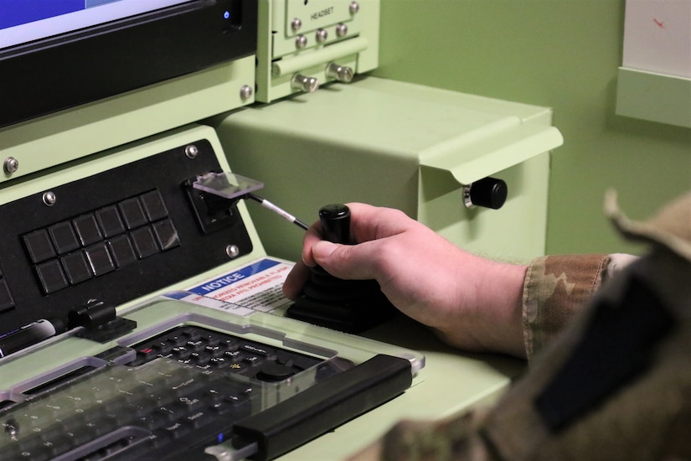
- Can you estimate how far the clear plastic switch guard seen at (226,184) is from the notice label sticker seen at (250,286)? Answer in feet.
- 0.3 ft
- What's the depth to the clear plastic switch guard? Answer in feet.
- 4.3 ft
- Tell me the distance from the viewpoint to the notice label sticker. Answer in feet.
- 4.2 ft
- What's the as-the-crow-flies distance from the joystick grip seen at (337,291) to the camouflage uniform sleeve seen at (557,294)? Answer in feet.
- 0.6 ft
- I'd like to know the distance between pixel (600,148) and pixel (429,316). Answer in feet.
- 0.9 ft
